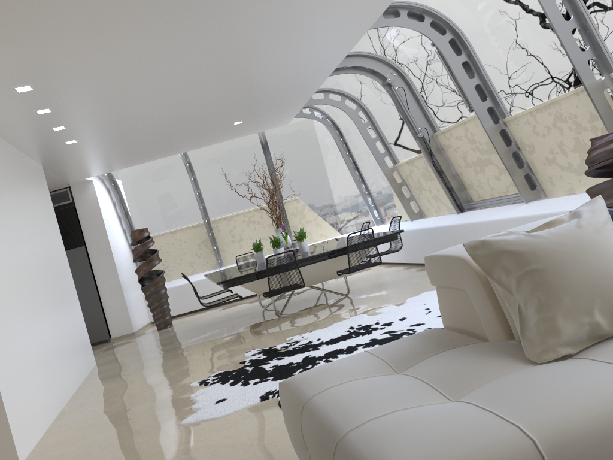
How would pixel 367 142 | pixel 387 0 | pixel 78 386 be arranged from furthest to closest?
1. pixel 367 142
2. pixel 78 386
3. pixel 387 0

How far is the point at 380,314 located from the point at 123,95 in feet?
11.6

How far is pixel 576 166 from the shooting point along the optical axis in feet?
18.1

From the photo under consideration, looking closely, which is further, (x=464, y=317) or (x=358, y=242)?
(x=358, y=242)

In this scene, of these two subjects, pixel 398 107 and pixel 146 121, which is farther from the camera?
pixel 398 107

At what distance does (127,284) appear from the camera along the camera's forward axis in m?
9.95

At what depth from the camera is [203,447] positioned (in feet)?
10.7

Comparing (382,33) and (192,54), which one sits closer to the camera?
(192,54)

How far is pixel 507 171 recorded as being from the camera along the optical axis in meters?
6.56

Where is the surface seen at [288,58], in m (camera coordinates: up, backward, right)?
(1.82, -5.64, -0.19)

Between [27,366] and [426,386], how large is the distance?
3929mm

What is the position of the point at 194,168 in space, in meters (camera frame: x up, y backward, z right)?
(1.22, -10.51, -2.21)

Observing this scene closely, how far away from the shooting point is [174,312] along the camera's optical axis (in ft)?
34.8

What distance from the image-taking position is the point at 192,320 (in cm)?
952

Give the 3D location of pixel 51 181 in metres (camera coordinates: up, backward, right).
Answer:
(0.80, -8.68, -4.17)

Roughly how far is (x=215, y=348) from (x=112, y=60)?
3.46 m

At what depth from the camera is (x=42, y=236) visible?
21.0 feet

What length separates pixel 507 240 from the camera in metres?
2.11

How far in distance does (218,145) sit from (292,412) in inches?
336

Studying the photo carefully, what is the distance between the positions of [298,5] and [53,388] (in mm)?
4227

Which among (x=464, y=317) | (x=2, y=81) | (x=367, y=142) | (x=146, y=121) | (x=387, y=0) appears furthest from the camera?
(x=367, y=142)

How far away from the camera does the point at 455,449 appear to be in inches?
55.8

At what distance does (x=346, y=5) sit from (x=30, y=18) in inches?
99.0
